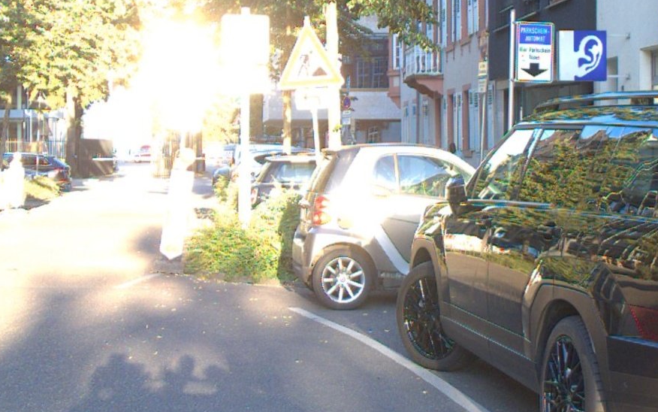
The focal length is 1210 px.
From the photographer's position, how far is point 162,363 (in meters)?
8.59

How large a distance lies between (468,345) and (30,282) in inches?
288

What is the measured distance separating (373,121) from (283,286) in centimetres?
5171

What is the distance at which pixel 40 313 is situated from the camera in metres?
11.1

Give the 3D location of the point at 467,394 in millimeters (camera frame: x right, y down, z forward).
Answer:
(863, 1116, 7646)

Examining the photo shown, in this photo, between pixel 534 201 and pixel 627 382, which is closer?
pixel 627 382

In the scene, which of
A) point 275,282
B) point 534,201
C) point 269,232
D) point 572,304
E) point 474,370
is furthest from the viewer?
point 269,232

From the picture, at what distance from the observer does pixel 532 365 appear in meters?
6.29

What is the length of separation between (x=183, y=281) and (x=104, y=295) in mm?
1629

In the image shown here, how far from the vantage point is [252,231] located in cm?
1541

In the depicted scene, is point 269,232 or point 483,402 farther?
point 269,232

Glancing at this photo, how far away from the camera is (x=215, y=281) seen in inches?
564

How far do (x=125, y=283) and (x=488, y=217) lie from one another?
7712 mm

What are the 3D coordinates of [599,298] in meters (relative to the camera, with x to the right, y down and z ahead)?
(1.19, 0.39, 5.40)

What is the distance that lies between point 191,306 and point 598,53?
10704 mm

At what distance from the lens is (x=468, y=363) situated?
8.36 m

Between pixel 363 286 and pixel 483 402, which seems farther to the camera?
pixel 363 286

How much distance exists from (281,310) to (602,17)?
1234 centimetres

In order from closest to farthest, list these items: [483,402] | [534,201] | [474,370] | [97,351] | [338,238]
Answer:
[534,201] < [483,402] < [474,370] < [97,351] < [338,238]

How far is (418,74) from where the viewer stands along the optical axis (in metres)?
38.3

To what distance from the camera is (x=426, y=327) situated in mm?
8673

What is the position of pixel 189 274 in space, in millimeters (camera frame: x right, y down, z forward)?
(-1776, 831, 15498)

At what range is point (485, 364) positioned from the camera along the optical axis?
8.55 metres
